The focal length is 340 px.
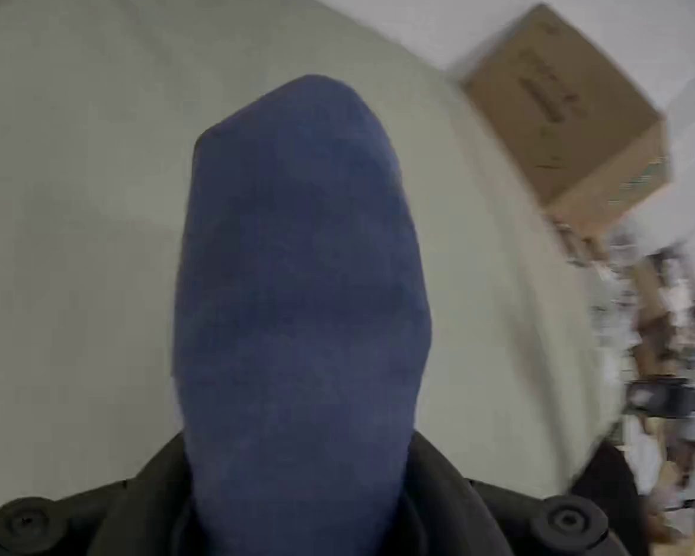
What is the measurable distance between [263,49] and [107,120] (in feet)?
0.987

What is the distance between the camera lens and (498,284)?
475 mm

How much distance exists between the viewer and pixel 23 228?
0.146 metres

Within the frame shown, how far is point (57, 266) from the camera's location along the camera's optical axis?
0.155m

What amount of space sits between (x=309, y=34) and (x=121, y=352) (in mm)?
650

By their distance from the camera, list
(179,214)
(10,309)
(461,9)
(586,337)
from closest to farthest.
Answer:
(10,309)
(179,214)
(586,337)
(461,9)

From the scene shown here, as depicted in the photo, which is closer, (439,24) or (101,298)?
(101,298)

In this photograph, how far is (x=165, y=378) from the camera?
174 mm

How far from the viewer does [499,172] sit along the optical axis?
0.795 metres

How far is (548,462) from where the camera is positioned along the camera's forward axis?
1.213 feet

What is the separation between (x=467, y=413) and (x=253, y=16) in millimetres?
675

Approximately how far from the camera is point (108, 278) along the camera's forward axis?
17.5 centimetres

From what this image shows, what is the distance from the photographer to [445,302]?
37.0cm

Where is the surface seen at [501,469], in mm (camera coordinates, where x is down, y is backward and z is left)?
(206, -308, -172)

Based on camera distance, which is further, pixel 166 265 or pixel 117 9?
pixel 117 9

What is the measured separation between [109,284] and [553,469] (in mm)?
547

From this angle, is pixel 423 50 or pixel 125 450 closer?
pixel 125 450

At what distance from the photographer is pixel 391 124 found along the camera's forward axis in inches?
20.46

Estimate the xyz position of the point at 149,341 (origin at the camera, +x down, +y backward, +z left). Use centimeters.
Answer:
(4.0, -17.7, 11.7)

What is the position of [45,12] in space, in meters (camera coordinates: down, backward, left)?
(-0.328, -0.204, 0.359)

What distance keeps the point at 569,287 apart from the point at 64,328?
3.084 ft

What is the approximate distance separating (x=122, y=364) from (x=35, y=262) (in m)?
0.088

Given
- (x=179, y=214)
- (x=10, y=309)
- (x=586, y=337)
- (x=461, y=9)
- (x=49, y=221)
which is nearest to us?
(x=10, y=309)
